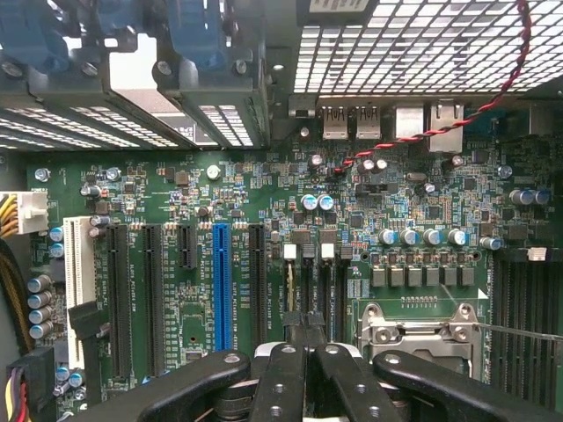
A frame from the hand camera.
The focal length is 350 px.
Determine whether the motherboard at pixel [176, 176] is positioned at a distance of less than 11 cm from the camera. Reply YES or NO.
NO
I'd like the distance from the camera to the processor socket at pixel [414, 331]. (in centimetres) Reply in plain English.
The camera is separated from the processor socket at pixel [414, 331] by 20.3 cm.
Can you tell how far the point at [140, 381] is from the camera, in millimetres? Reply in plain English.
The estimated depth of the point at [140, 381] from the camera is 207 mm.
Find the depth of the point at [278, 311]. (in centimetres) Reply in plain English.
The depth of the point at [278, 311] is 20.6 cm.
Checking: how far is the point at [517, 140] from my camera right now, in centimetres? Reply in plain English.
In this image, the depth of the point at [517, 140] is roughly 19.7 cm.
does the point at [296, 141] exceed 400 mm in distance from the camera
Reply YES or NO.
NO
